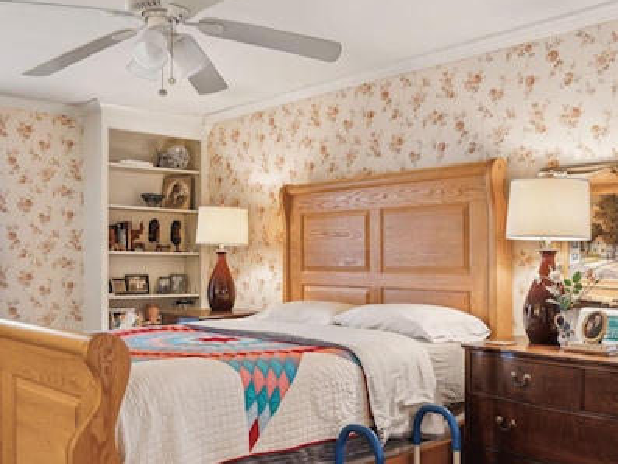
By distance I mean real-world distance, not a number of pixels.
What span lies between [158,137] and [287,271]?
1828mm

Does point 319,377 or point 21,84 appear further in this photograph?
point 21,84

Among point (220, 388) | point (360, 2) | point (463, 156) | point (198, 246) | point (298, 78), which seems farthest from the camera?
point (198, 246)

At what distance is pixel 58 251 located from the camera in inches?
201

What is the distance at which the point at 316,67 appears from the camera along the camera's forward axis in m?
4.19

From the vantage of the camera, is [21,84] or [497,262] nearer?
[497,262]

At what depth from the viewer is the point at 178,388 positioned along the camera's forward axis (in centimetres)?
217

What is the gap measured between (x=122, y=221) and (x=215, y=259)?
811mm

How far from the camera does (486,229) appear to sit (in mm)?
3523

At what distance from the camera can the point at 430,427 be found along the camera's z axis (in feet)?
9.58

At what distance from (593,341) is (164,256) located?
3.67 m

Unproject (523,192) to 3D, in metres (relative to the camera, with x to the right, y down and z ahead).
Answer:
(0.96, -0.17, 3.01)

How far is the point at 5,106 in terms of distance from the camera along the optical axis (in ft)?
16.0

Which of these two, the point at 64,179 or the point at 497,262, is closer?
the point at 497,262

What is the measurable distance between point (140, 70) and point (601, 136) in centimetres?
213

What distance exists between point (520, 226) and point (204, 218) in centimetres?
250

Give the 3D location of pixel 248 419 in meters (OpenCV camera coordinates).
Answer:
(-0.21, 0.66, 2.34)

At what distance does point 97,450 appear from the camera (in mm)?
1886

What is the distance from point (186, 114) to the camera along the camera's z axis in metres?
5.50

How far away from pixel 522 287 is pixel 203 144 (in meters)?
3.09

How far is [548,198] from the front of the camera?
2.93 meters

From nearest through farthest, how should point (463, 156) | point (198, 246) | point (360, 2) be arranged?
point (360, 2)
point (463, 156)
point (198, 246)

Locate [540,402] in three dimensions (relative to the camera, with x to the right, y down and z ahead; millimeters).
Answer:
(952, 701, 2736)
